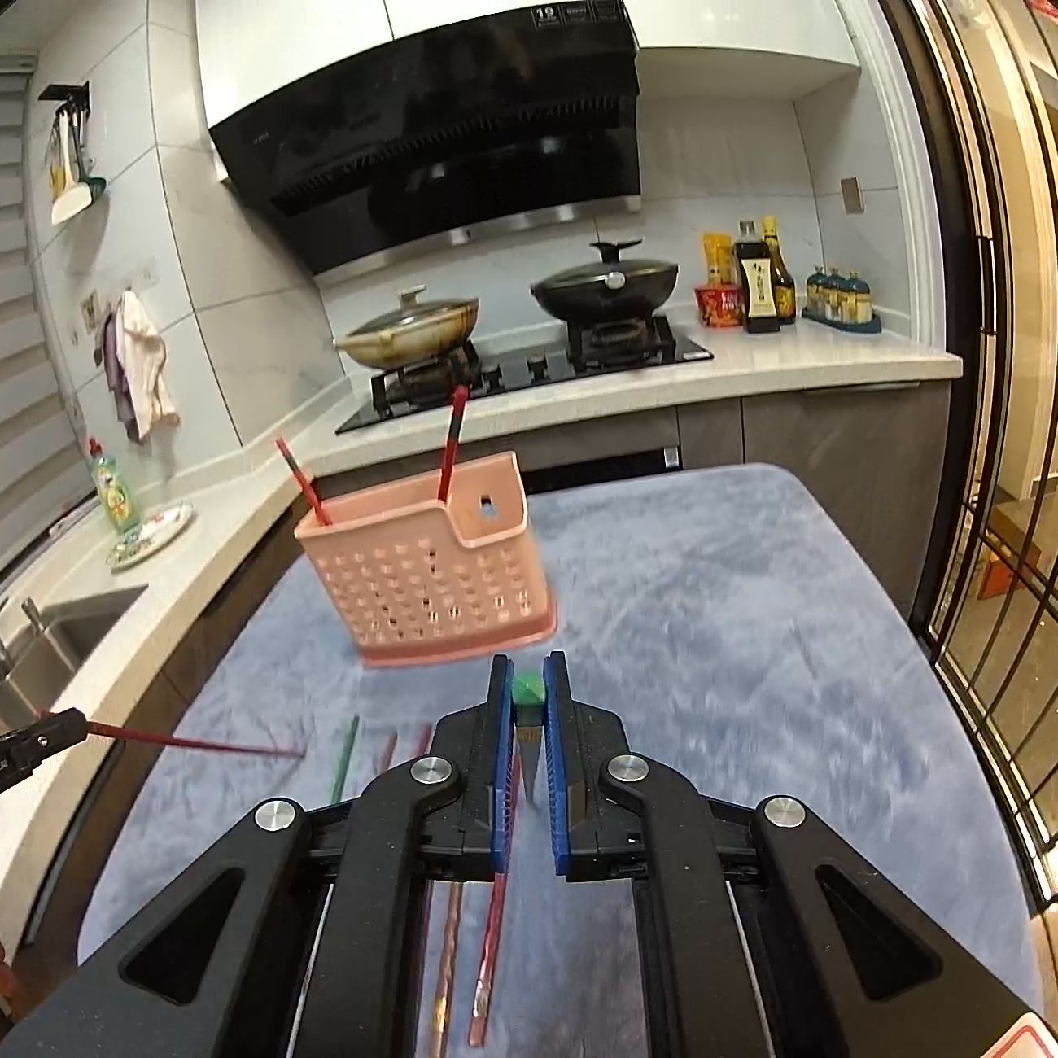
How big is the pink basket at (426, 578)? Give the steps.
Real span ≈ 16.0 cm
Opposite edges: (401, 479), (448, 660)
Apparent span = √((448 − 401)² + (660 − 479)²) = 187 px
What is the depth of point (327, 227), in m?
1.010
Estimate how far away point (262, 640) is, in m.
0.523
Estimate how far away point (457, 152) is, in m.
0.888
